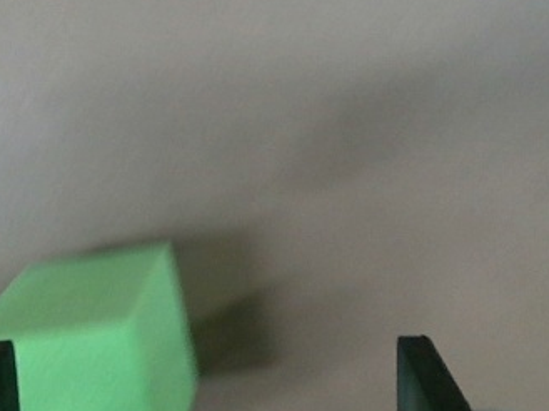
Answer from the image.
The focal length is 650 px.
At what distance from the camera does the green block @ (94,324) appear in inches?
8
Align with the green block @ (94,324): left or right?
left
